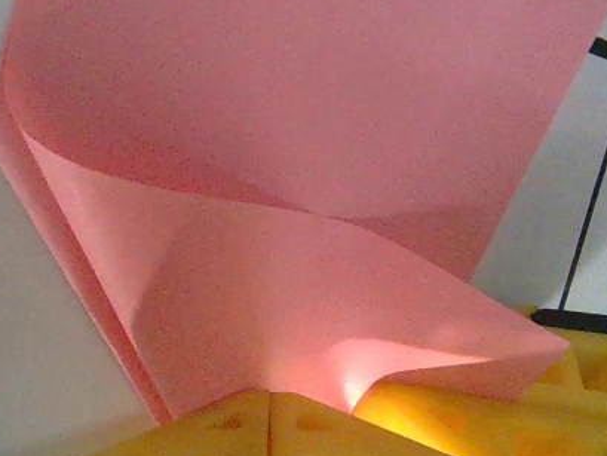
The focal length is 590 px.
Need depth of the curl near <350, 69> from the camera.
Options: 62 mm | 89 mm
89 mm
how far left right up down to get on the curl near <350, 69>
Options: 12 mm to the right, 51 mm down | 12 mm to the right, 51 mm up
12 mm to the right, 51 mm up
